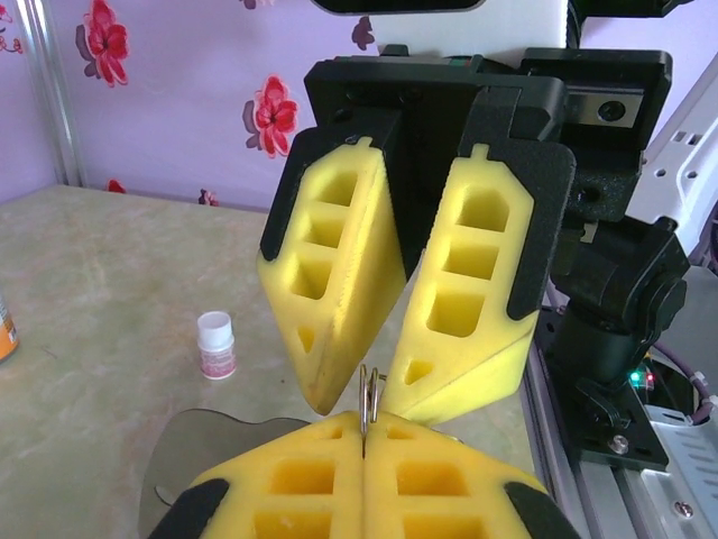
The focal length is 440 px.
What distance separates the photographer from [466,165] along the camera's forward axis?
0.101 metres

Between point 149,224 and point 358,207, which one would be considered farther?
point 149,224

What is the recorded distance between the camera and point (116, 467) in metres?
0.285

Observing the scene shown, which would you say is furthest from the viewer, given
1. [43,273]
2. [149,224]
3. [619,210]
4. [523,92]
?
[149,224]

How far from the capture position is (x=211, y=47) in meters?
0.641

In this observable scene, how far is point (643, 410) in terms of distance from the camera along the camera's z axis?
0.352 m

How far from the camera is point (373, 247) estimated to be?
11.5cm

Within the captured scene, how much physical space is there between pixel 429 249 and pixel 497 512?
54 mm

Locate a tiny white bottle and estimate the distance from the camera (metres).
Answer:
[214, 345], 0.346 metres

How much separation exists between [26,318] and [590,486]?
1.630 feet

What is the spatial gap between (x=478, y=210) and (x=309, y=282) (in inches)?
1.79

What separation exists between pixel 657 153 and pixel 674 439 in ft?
0.723

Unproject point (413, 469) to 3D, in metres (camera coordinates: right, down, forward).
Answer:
(0.009, 0.033, 0.072)

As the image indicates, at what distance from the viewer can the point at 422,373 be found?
93mm

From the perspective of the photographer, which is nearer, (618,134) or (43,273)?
(618,134)

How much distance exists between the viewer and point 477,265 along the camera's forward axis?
0.098 metres

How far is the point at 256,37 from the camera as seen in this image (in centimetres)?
62.4

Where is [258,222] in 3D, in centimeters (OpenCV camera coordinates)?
(-14.8, -6.8, 65.0)

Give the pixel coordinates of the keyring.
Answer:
[370,393]
